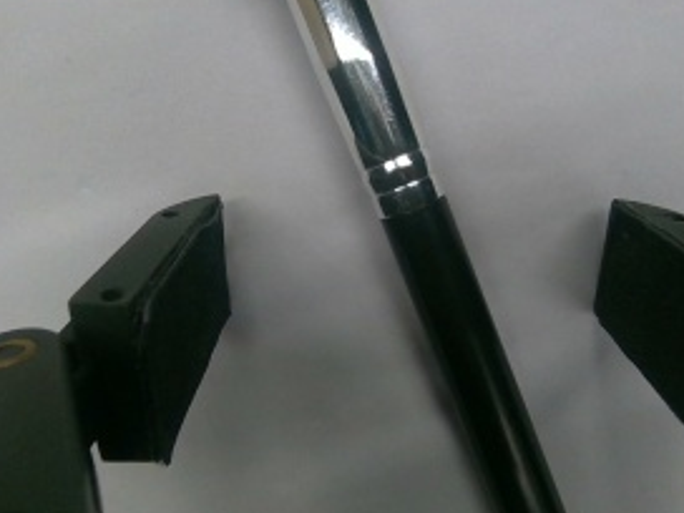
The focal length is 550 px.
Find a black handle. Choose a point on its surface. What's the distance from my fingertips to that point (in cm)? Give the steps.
Where the fingertips would meet: at (408, 238), depth ≈ 11.2 cm
Black handle: at (423, 235), depth ≈ 9.3 cm
Forward = object depth - fingertip depth = 9.3 - 11.2 = -1.9 cm
Right of the fingertips ≈ 0.1 cm
Down from the fingertips ≈ -0.1 cm
Straight-line distance = √(forward² + right² + down²) = √((-1.9)² + 0.1² + (-0.1)²) = 1.9 cm
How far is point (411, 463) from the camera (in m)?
0.107
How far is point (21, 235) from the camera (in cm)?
10.5
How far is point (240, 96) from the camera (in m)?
0.103
